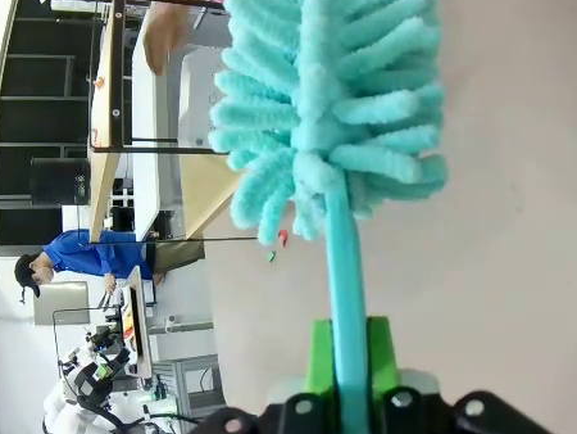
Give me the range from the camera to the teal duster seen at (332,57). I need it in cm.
I'd say 13.3 cm.
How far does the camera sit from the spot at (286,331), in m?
Maybe 0.835 m.
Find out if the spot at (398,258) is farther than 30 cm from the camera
Yes
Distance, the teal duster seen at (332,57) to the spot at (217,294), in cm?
I get 109.3 cm.
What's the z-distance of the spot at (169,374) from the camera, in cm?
Roughly 244.4 cm.
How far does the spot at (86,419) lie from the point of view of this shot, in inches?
40.0 in or so.
